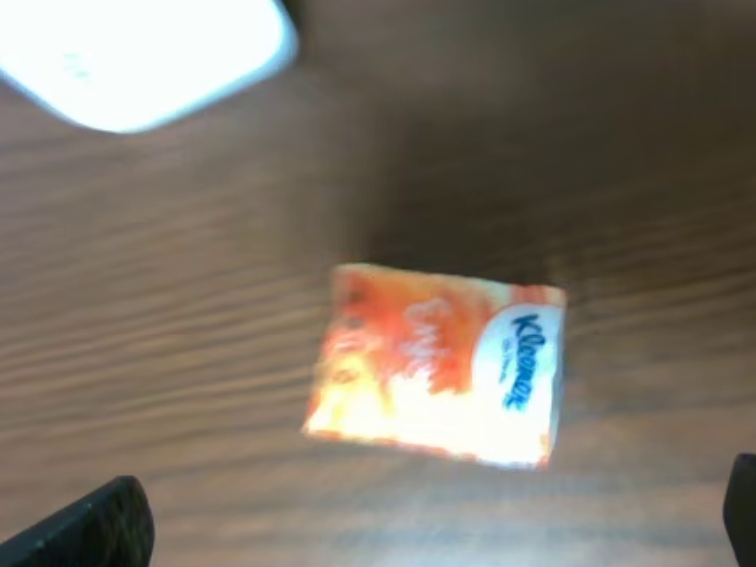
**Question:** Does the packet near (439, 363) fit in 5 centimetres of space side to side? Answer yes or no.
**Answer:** No.

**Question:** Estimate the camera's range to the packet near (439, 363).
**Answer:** Approx. 16.0 centimetres.

